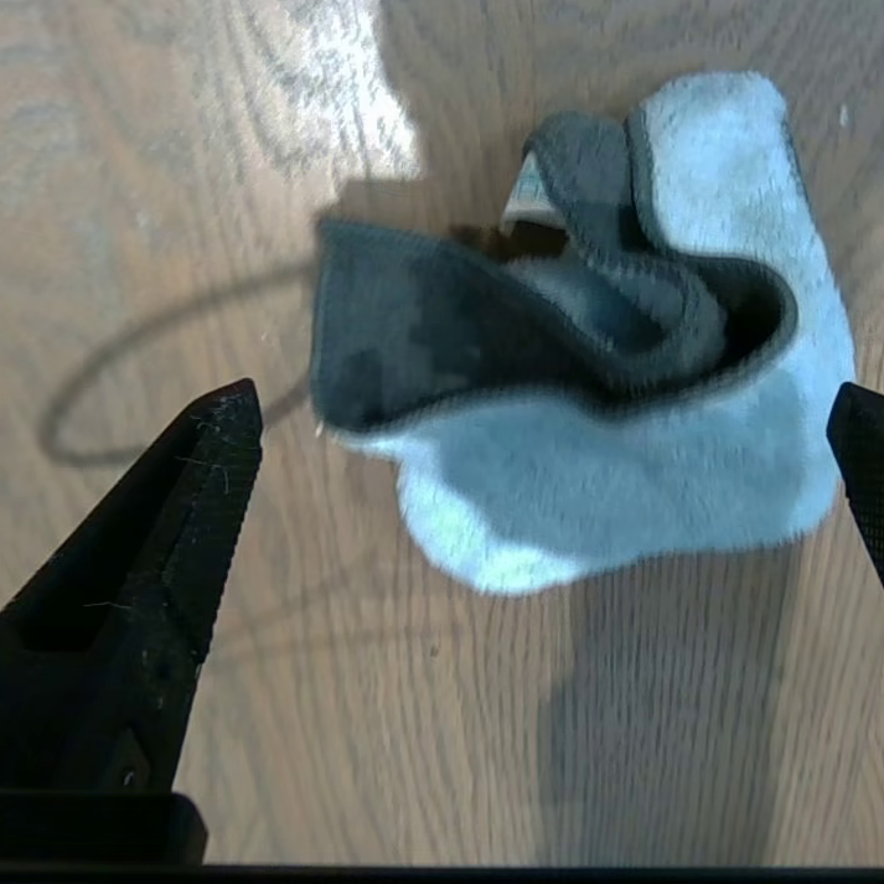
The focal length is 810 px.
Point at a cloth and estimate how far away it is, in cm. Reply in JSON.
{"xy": [587, 389], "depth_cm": 18.2}
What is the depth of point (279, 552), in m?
0.283
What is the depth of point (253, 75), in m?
0.209
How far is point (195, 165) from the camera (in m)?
0.220
